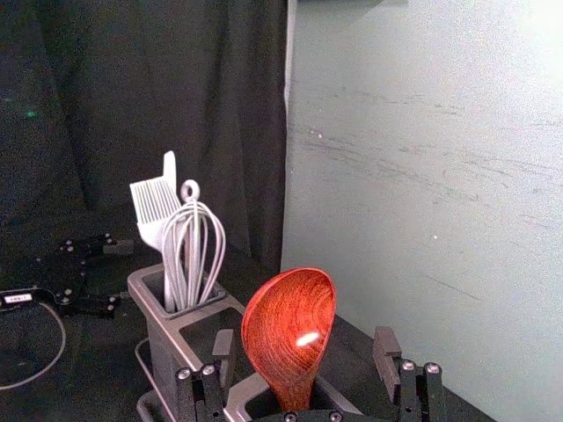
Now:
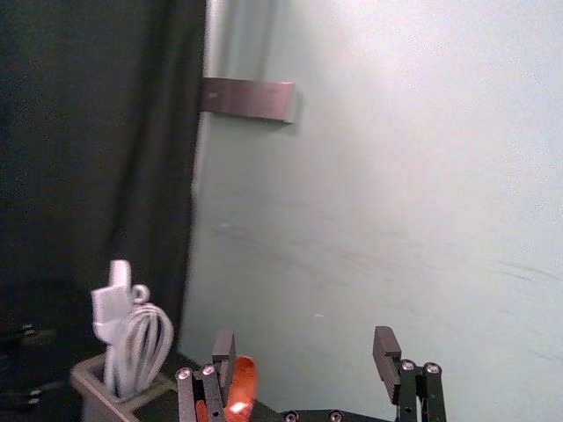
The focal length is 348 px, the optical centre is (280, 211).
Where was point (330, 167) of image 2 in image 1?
[454, 41]
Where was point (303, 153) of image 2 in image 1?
[416, 28]
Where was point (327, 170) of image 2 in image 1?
[450, 47]
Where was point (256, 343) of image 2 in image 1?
[359, 266]
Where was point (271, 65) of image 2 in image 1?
out of view
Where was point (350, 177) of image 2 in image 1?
[485, 50]
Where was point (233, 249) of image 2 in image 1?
[331, 163]
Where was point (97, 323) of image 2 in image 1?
[139, 224]
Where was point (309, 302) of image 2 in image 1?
[422, 221]
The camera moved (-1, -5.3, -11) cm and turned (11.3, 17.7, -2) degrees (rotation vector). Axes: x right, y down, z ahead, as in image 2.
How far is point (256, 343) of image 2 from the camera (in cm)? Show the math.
Match in image 1: (359, 266)
Lens distortion: small
With the camera's turn undone = (359, 266) rotated by (-11.3, -17.7, 2) degrees = (248, 339)
Parallax in x = 248 - 256 = -8 px, too small to triangulate
Estimated depth ≈ 93.2 cm
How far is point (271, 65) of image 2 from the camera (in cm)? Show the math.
Match in image 1: out of view, so can't triangulate
Estimated depth ≈ 84.6 cm
